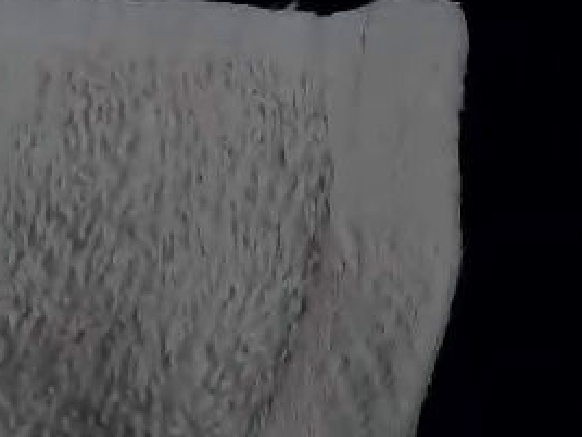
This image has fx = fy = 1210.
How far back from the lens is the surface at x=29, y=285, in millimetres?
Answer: 150 millimetres.
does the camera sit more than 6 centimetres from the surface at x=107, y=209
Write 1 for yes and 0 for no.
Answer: 1
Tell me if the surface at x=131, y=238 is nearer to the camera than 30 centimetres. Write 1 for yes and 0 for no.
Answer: 1
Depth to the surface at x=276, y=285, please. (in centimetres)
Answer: 14.1 centimetres.
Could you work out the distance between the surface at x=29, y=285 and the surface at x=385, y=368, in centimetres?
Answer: 4.7 centimetres.
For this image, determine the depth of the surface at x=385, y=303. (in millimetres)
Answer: 136 millimetres.
